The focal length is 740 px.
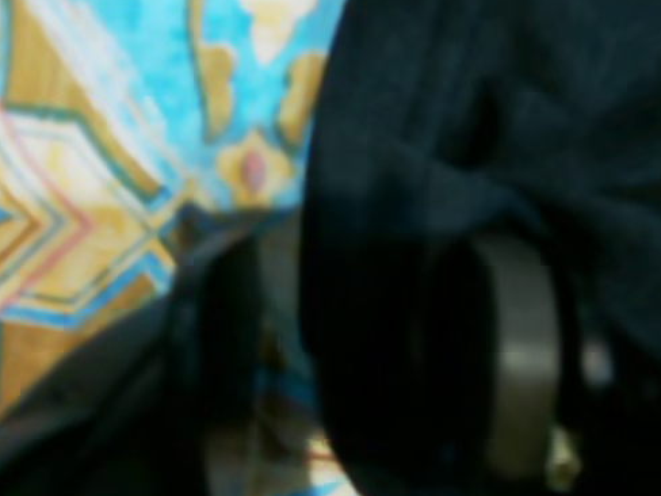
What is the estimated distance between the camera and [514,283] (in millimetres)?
87

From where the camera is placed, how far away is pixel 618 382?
0.08 m

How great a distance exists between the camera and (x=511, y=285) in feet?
0.28

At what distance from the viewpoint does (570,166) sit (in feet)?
0.36

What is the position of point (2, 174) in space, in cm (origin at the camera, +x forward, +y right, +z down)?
(13.3, -5.6, -1.2)

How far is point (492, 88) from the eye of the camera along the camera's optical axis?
0.368 feet

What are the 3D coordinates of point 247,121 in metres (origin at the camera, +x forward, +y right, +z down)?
(0.125, -0.013, -0.020)

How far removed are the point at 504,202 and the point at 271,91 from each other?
42 mm

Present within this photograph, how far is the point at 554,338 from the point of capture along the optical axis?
0.272 ft

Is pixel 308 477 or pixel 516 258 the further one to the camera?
pixel 308 477

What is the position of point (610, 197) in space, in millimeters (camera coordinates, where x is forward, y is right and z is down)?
(109, 42, -7)

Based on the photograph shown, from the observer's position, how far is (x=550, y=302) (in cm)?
8.5

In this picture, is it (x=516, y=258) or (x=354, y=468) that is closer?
(x=516, y=258)

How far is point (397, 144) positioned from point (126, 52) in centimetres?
4.8

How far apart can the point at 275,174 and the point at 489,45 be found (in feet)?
0.13

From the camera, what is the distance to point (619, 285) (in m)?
0.11

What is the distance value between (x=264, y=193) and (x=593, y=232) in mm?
53

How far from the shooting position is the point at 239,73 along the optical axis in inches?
4.89

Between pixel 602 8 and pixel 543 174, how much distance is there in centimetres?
2.5

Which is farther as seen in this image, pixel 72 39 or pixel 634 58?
pixel 72 39

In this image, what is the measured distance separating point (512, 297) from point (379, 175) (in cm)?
3.4
